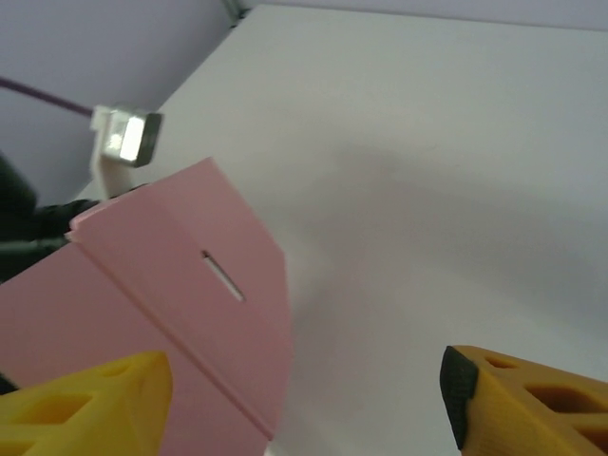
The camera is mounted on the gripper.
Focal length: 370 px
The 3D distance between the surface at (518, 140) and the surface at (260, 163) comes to 0.321 metres.
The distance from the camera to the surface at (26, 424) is 0.066 metres.
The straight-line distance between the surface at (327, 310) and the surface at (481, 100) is 0.310 metres.
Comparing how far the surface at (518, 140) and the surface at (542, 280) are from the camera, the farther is the surface at (518, 140).
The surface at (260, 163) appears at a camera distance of 0.527 metres.
